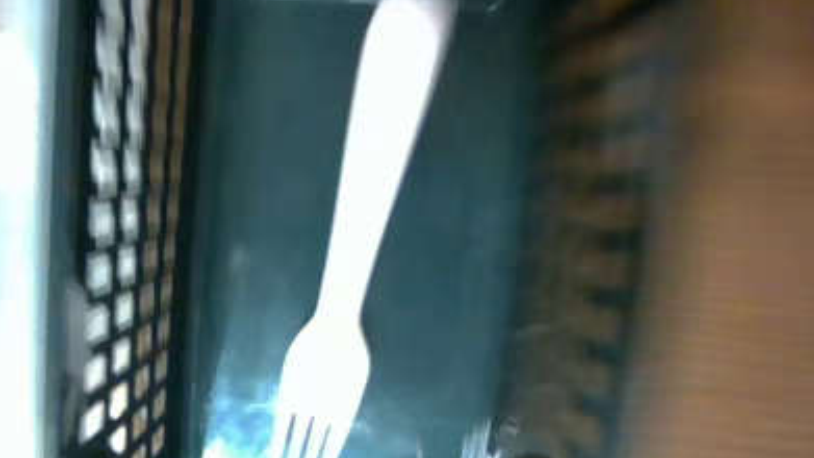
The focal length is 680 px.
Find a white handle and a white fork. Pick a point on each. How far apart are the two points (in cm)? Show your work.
White handle: pixel (407, 38), depth ≈ 21.0 cm
White fork: pixel (327, 363), depth ≈ 22.5 cm
Gap across the image ≈ 10.6 cm
Depth gap = 22.5 - 21.0 = 1.5 cm
Straight-line distance = √(gap across the image² + depth gap²) = √(10.6² + 1.5²) = 10.7 cm
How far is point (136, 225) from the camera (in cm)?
17.9
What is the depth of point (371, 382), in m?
0.227
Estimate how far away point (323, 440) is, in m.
0.230
